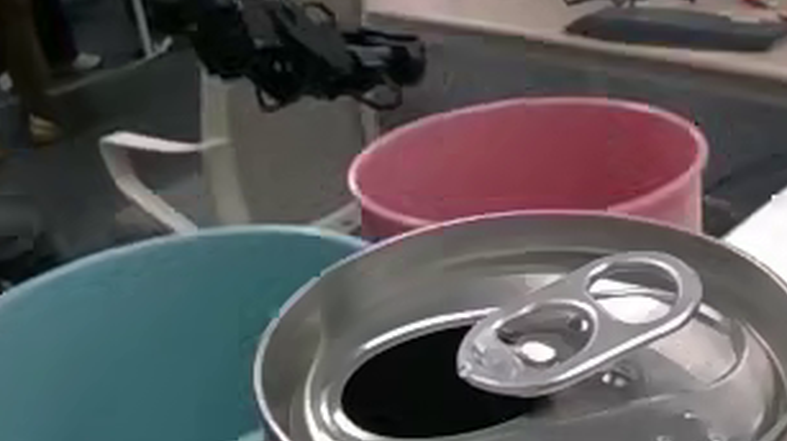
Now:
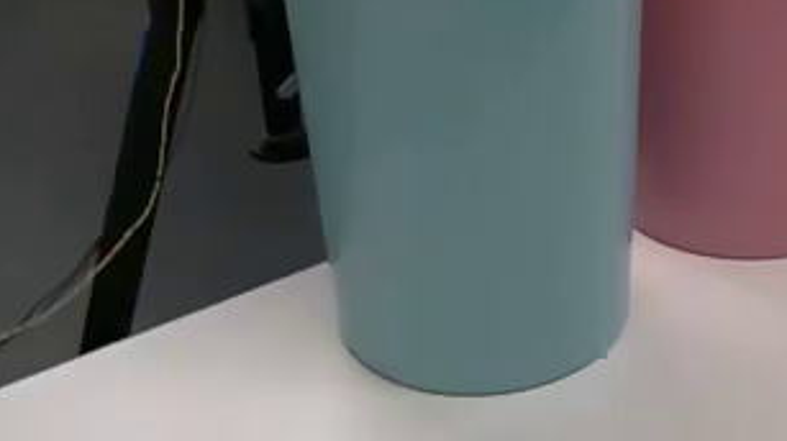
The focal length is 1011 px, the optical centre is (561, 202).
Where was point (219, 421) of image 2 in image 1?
out of view
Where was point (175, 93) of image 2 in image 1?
out of view
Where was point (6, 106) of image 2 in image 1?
out of view
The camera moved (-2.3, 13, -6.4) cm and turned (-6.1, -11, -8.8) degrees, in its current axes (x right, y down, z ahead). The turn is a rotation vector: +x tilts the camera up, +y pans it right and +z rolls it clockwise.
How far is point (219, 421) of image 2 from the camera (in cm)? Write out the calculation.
Same point in image 1: out of view, so can't triangulate
Estimated depth ~ 45.2 cm
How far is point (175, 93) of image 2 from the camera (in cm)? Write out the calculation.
Same point in image 1: out of view, so can't triangulate
Estimated depth ~ 82.5 cm
